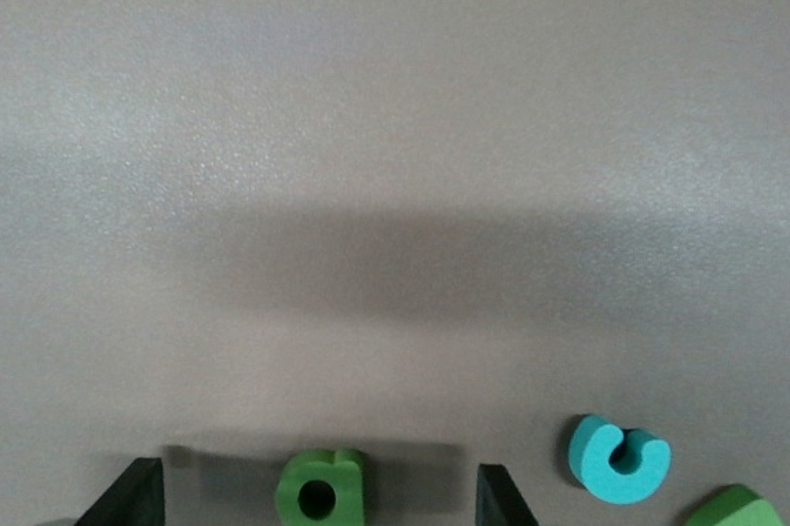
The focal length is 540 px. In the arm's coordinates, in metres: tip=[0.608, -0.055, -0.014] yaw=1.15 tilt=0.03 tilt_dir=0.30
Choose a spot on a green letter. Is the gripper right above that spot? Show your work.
Green letter: at (319, 501)
Going straight down, the gripper lands at: (320, 488)
Error right in the picture ≈ 0.000 m
Error up in the picture ≈ 0.001 m
Picture right, in the arm's axes = (cos(yaw), sin(yaw)) = (cos(1.15), sin(1.15)) = (0.408, 0.913)
Picture up, in the arm's axes = (-sin(yaw), cos(yaw)) = (-0.913, 0.408)
Move = error right · picture right + error up · picture up = 0.000 · (0.408, 0.913) + 0.001 · (-0.913, 0.408) = (-0.001, 0.000) m
New position = tip + move = (0.608, -0.055) + (-0.001, 0.000) = (0.607, -0.055) m
Distance to move = √((-0.001)² + 0.000²) = 0.001 m
Lined up (within 0.02 m)? 0.001 < 0.02, so yes
